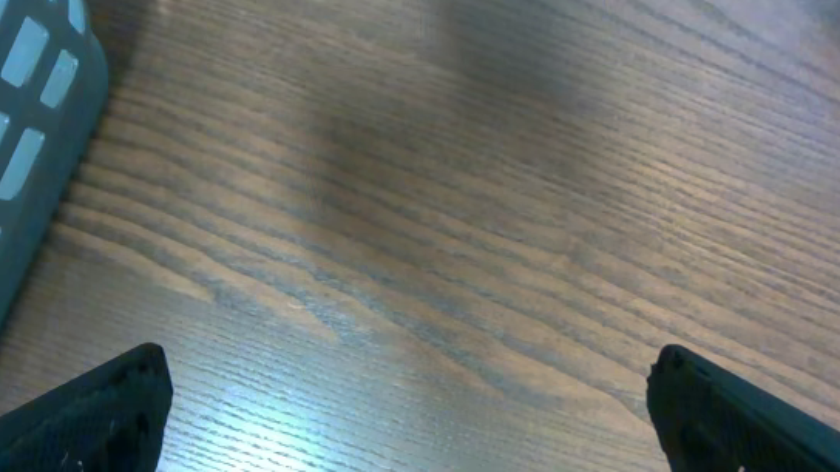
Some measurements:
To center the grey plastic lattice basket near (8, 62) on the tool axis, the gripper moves 12 centimeters to the left and 4 centimeters up.
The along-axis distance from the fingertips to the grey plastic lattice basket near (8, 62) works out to 9 centimeters.
